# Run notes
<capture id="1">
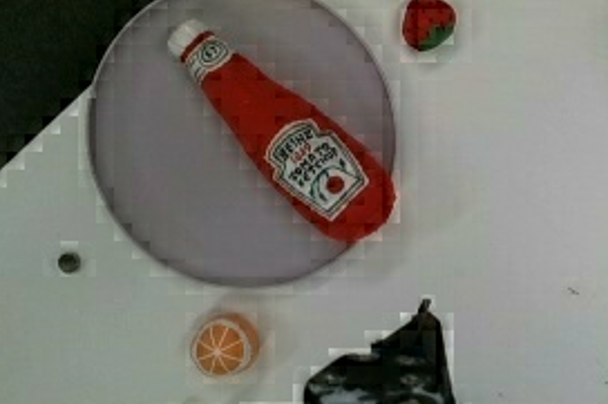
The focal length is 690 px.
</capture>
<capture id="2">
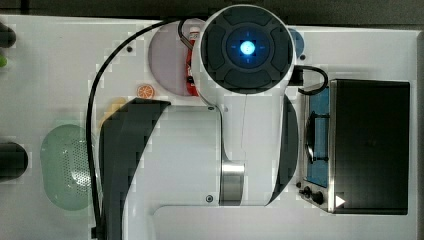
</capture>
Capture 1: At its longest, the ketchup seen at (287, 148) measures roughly 21.1 cm.
